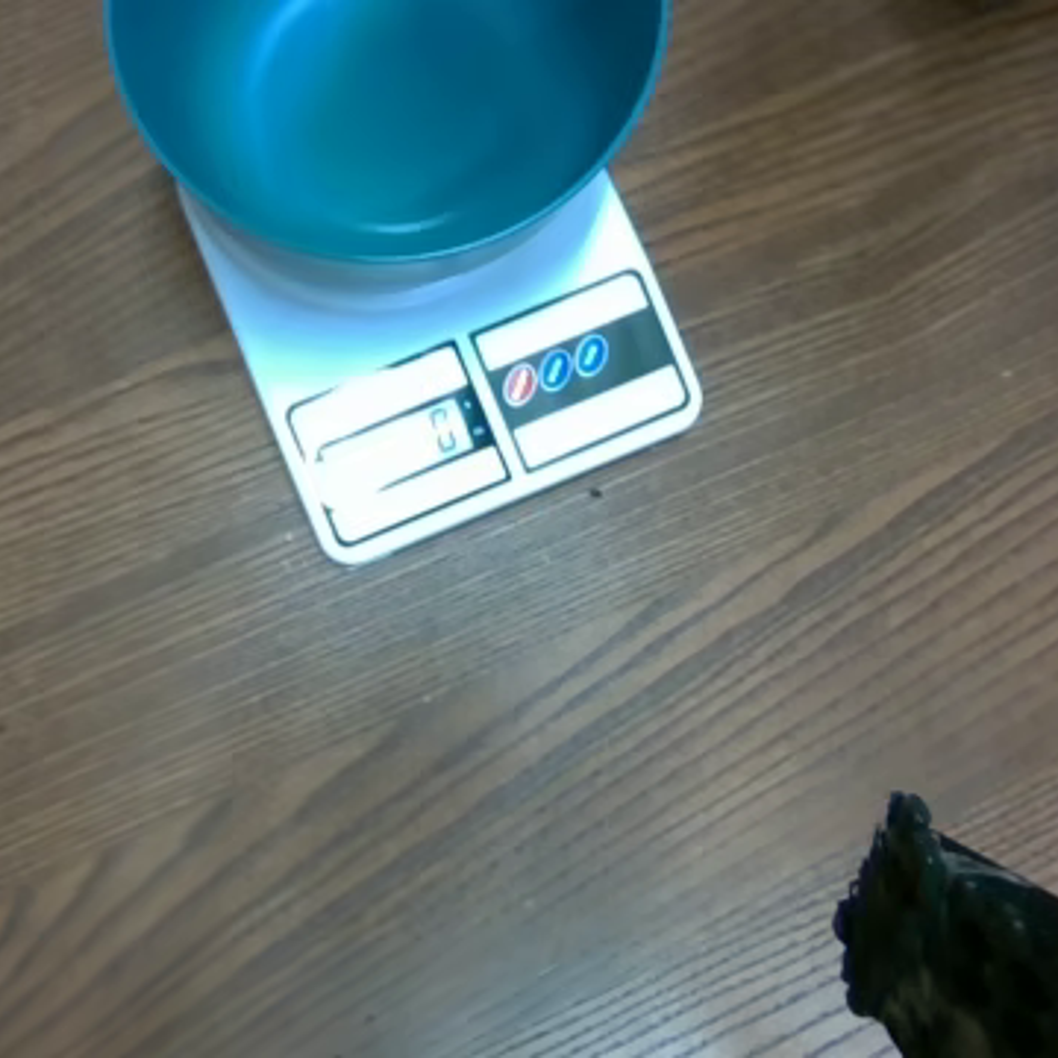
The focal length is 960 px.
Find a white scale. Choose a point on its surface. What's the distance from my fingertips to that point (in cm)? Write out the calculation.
Where the fingertips would meet: pixel (414, 869), depth ≈ 9.5 cm
White scale: pixel (483, 380), depth ≈ 35.0 cm
Forward = object depth - fingertip depth = 35.0 - 9.5 = 25.5 cm
Right of the fingertips ≈ 2.3 cm
Down from the fingertips ≈ -8.9 cm
Straight-line distance = √(forward² + right² + down²) = √(25.5² + 2.3² + (-8.9)²) = 27.1 cm
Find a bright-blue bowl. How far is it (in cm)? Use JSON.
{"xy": [377, 127], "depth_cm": 34.2}
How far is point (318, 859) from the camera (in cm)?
34.9
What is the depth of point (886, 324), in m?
0.37
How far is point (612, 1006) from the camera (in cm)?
34.3
